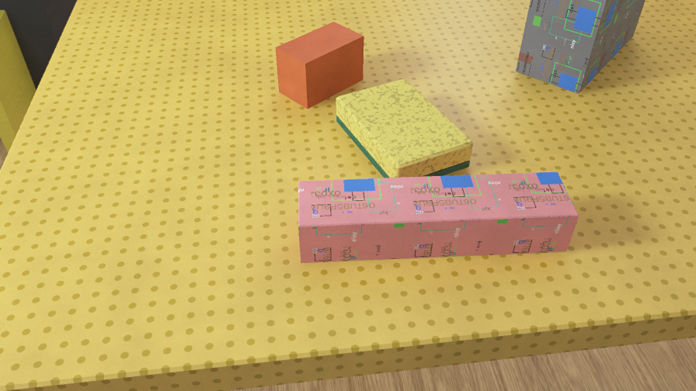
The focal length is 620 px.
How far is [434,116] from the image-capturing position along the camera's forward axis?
1.640 feet

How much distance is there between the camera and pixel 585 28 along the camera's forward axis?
535 millimetres

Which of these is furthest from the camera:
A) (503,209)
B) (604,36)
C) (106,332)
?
(604,36)

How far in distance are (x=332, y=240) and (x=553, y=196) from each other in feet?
0.494

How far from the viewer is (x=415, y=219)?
39.6 cm

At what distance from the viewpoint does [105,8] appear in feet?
2.308

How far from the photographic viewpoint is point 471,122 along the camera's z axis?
538 mm

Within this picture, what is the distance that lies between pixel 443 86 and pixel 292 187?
0.196 m

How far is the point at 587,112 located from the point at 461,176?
0.191 metres

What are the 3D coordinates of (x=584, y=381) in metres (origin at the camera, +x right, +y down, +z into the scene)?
(0.497, 0.391, 1.300)

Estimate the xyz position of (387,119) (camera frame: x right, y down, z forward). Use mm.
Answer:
(32, -61, 497)

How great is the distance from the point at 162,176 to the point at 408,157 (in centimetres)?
19.1

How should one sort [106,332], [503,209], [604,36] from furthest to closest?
[604,36]
[503,209]
[106,332]

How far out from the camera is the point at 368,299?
0.393m

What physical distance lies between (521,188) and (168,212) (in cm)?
25.1

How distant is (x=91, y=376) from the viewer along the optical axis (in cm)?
35.1

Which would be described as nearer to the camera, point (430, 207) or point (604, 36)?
point (430, 207)

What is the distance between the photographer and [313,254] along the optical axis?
1.344 feet

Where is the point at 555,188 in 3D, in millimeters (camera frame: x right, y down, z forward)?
(141, -5, 419)

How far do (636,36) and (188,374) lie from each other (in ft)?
1.859

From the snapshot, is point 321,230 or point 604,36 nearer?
point 321,230

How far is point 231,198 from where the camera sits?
464 millimetres
